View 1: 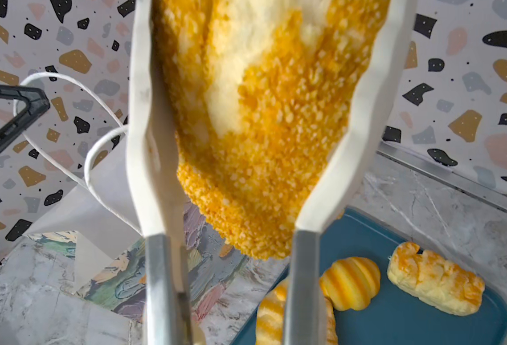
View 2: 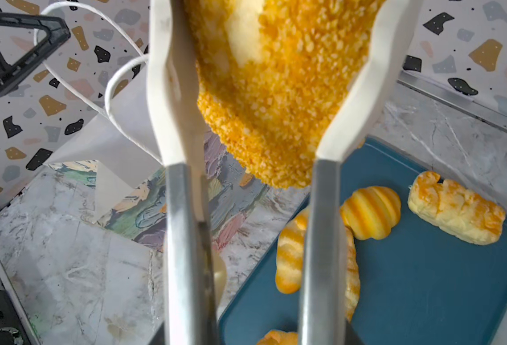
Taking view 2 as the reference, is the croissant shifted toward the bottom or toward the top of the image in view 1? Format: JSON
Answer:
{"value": "toward the bottom"}
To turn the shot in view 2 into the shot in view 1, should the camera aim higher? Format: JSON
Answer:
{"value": "yes"}
